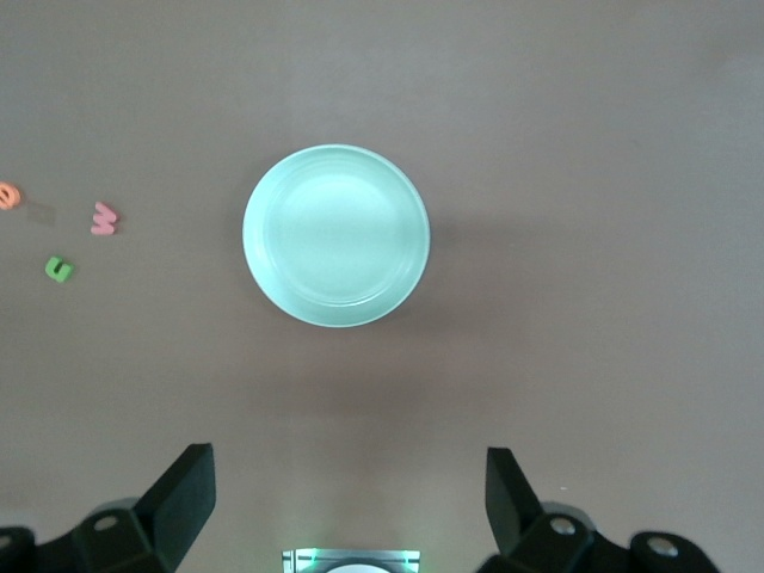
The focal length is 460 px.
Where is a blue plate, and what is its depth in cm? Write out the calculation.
Pixel: (338, 227)
Edge pixels: (244, 235), (429, 235)
Size in pixels = 429 - 244 = 185 px
True size ≈ 19.7 cm
Depth = focal length · true size / size in pixels = 460 · 19.7 / 185 = 49.0 cm
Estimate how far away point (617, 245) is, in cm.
52.3
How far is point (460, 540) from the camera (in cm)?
64.6
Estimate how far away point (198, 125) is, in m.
0.48
